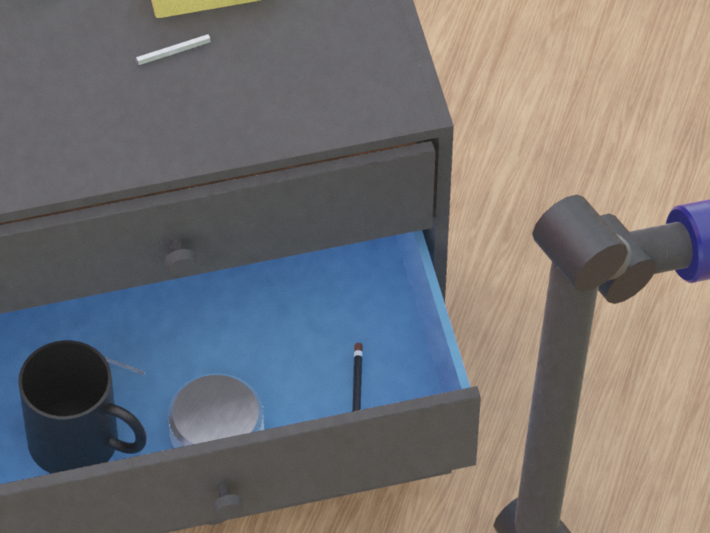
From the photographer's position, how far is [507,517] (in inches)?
122.92

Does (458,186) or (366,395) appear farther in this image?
(458,186)

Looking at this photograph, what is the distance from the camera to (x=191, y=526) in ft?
10.107

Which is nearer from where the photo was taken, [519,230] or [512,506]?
[512,506]

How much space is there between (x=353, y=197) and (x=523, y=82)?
2.352 ft

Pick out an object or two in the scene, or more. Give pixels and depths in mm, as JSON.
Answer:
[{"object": "pen", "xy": [357, 377], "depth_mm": 3008}]

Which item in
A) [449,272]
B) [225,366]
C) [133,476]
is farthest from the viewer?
[449,272]

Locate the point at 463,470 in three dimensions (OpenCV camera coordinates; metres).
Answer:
(0.108, 0.202, 3.289)

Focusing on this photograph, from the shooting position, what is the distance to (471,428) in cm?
291.1

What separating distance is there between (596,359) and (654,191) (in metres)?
0.220

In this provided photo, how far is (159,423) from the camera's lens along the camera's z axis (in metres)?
2.988

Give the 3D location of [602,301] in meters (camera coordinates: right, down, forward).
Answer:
(0.254, 0.036, 3.402)

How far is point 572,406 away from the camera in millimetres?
2922

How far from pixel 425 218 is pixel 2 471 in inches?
17.32

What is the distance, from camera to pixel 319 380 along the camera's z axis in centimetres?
301.5

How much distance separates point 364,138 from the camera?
9.321 ft

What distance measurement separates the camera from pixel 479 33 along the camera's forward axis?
11.797 feet

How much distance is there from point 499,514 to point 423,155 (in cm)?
43.6
